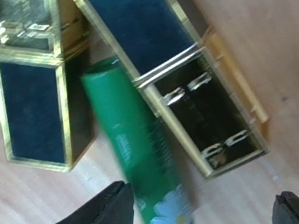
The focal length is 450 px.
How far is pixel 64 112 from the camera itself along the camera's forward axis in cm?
14.2

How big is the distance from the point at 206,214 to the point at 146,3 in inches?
3.43

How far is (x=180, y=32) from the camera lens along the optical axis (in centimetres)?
12.2

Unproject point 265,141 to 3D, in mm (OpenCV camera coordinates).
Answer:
(34, 9, 129)

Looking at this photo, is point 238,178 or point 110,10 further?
point 238,178

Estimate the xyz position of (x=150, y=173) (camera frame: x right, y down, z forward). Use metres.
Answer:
(0.001, 0.020, 0.149)

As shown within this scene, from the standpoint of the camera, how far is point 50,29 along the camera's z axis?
0.437 ft

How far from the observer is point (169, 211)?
0.153 metres

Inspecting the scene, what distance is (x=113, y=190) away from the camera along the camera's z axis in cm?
14.2

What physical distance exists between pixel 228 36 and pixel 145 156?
0.153ft

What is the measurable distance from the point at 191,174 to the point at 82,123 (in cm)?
4.4

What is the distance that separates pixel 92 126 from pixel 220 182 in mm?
50

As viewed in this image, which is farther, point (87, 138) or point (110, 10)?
point (87, 138)

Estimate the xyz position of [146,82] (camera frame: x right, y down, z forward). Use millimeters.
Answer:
(0, -8, 130)

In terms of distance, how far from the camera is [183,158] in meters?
0.163

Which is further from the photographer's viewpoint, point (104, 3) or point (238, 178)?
point (238, 178)

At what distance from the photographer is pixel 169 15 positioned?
0.121m

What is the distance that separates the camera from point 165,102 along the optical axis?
13.1 cm

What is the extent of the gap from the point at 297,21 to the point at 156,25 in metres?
0.044

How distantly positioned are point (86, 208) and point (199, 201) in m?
0.058

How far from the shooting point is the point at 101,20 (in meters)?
0.126
